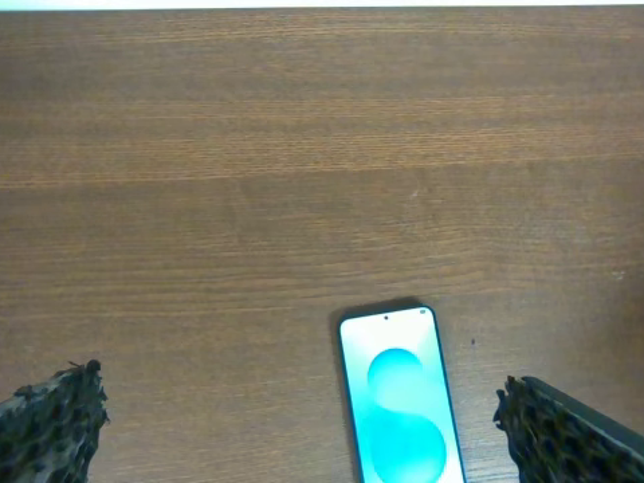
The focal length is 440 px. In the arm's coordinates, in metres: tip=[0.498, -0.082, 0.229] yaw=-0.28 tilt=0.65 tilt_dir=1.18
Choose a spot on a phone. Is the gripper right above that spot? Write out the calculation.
Phone: pixel (400, 404)
Spot straight below the gripper: (283, 347)
Gap right in the image: about 0.087 m
Gap up in the image: about -0.041 m
Image right, in the arm's axes = (cos(yaw), sin(yaw)) = (cos(-0.28), sin(-0.28)) = (0.961, -0.276)
Image up, in the arm's axes = (-sin(yaw), cos(yaw)) = (0.276, 0.961)
Move = gap right * image right + gap up * image up = 0.087 * (0.961, -0.276) + (-0.041) * (0.276, 0.961) = (0.072, -0.063) m
Goal = tip + move = (0.498, -0.082) + (0.072, -0.063) = (0.570, -0.145) m
Length of the move = sqrt(0.072^2 + (-0.063)^2) = 0.096 m
Lined up (within 0.02 m)? 0.096 >= 0.02, so no
